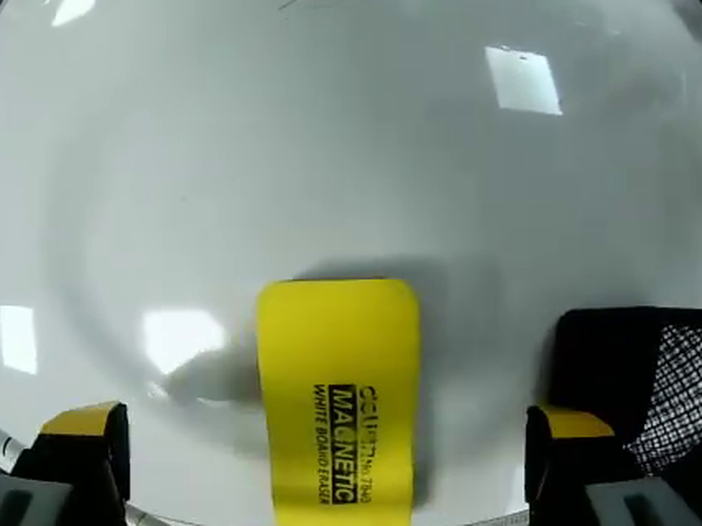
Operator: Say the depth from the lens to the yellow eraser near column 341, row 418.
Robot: Around 4.0 in.
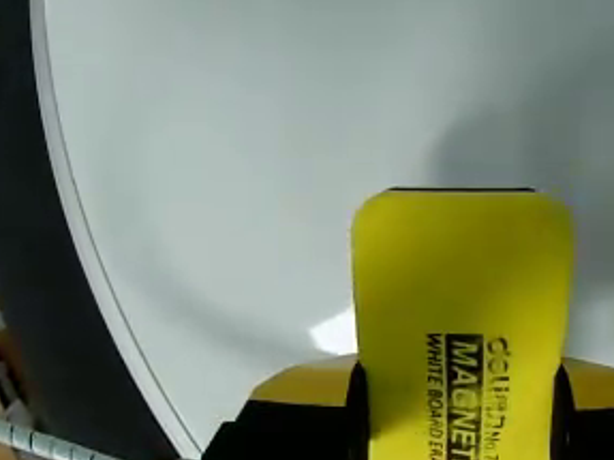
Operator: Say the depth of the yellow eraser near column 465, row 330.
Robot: Around 3.5 in.
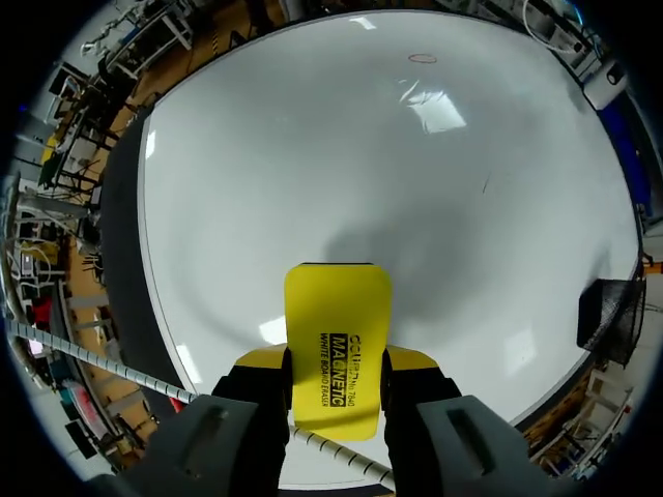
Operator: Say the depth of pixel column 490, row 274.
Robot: Around 5.7 in.
